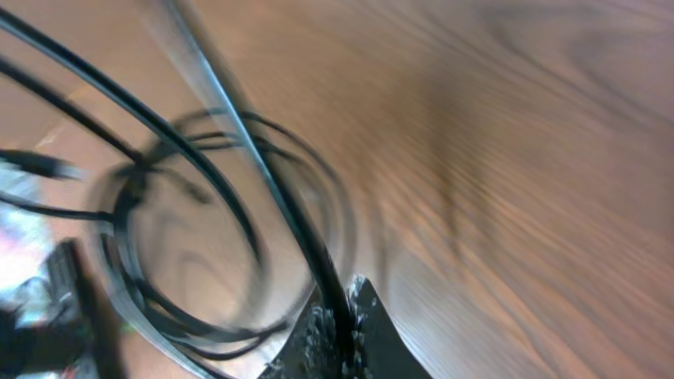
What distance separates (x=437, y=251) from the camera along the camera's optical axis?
32.3 cm

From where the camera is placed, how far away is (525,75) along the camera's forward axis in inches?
13.33

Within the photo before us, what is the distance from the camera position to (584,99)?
30.7cm

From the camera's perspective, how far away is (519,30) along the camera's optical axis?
0.356 m

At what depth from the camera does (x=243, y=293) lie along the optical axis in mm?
407

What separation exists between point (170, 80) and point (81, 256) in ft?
1.136

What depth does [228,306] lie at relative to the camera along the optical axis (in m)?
0.411

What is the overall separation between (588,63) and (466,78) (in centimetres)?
10.5

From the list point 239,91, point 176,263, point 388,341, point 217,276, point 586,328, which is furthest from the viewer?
point 239,91

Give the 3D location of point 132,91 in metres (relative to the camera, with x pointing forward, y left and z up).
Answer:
(0.686, 0.411, 0.198)

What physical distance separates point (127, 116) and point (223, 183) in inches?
13.29

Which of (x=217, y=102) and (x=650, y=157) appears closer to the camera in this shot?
(x=650, y=157)

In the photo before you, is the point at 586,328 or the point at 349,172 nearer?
the point at 586,328

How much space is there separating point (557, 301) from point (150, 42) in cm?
82.4

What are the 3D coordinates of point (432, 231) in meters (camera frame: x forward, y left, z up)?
(0.330, -0.091, -0.040)

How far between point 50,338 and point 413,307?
1.611 feet

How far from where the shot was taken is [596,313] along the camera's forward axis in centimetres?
25.7

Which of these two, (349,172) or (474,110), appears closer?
(474,110)

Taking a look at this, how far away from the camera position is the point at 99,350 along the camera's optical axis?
47.0cm

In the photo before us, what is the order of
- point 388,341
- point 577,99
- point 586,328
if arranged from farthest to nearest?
point 577,99 → point 586,328 → point 388,341

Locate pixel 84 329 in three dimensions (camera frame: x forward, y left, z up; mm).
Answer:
(485, 360, -200)

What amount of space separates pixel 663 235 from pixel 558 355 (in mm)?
117

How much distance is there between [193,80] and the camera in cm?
59.8
